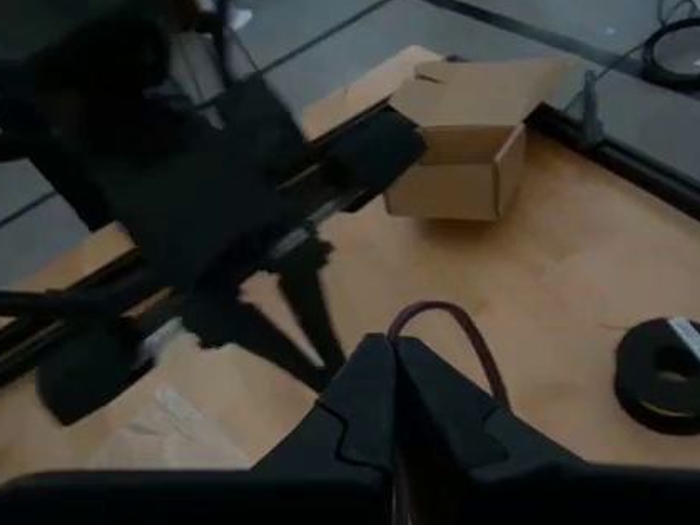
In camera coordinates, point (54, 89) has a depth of 0.162m.
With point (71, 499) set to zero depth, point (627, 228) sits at 0.427m.
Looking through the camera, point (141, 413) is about 0.488m away.
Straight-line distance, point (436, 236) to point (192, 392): 0.268m.
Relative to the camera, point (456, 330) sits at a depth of 0.444m.
